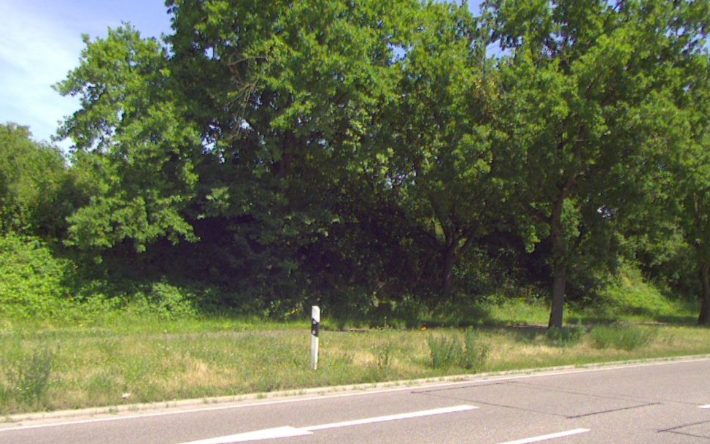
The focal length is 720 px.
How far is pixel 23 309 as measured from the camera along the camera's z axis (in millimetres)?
17350

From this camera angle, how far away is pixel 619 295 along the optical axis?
4259 cm

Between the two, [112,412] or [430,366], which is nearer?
[112,412]

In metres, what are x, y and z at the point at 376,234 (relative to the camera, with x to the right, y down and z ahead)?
(0.90, 0.59, 33.17)

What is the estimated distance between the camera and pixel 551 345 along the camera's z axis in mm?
16973

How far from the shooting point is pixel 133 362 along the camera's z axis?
33.2ft

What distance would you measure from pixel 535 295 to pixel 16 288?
2619 cm

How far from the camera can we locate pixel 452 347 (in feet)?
44.4

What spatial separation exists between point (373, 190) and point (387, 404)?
21098 millimetres

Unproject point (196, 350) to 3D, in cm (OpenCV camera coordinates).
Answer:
(-265, 207, 1182)

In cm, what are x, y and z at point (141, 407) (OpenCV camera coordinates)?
(-276, 229, 897)

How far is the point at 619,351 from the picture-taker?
58.1 ft

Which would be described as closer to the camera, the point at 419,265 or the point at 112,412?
the point at 112,412

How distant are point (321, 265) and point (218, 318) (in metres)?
8.98

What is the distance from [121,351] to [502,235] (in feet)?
99.5

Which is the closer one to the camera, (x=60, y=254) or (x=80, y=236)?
(x=80, y=236)

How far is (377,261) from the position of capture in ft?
97.5

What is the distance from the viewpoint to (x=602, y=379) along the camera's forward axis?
13.3 meters

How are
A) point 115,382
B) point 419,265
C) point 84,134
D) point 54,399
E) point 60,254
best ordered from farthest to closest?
point 419,265 > point 60,254 > point 84,134 > point 115,382 > point 54,399

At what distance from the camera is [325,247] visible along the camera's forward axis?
97.2ft

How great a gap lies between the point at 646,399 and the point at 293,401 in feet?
16.5

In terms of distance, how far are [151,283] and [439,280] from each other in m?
14.0

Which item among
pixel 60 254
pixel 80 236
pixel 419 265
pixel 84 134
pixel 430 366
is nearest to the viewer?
pixel 430 366
